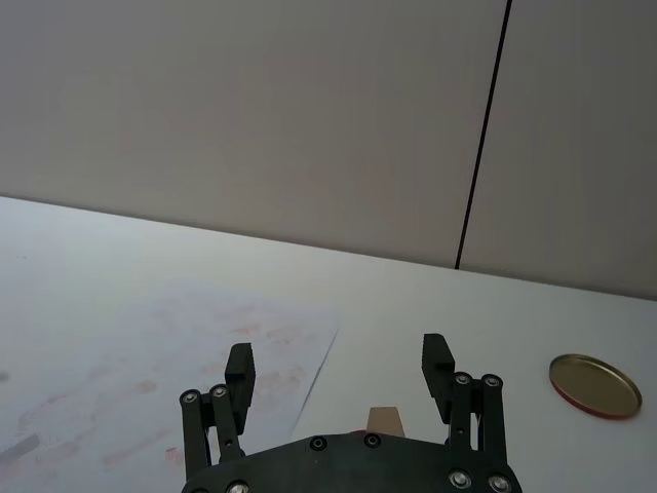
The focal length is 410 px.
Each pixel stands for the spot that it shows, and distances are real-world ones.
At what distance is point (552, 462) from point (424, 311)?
174 mm

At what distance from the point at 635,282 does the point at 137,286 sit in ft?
1.82

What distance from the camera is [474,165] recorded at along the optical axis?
0.44 meters

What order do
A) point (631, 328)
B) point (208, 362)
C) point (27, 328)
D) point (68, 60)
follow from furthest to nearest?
point (68, 60) → point (631, 328) → point (27, 328) → point (208, 362)

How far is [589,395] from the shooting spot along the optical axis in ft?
1.08

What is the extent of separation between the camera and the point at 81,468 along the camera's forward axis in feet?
0.86

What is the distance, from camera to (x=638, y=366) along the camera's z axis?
36.2cm

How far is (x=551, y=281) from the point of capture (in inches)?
18.76

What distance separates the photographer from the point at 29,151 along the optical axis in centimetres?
59.4

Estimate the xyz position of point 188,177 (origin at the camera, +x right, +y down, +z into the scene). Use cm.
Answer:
(-18.5, -9.4, 54.3)

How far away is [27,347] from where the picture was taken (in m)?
0.35

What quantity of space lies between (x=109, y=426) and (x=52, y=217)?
0.42 m

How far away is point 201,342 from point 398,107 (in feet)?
1.02

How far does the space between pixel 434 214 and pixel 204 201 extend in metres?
0.31

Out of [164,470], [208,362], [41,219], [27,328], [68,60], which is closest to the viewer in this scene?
[164,470]

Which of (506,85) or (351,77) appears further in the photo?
(351,77)

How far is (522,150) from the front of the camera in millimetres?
417

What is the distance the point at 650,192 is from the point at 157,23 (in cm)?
55.7

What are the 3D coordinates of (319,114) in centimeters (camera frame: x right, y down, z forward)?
(-0.7, -14.9, 45.6)

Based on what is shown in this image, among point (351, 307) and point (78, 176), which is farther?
point (78, 176)

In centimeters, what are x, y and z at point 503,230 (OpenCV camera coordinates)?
(20.4, -1.9, 46.3)

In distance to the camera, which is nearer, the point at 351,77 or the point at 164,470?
the point at 164,470

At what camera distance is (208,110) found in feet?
1.60
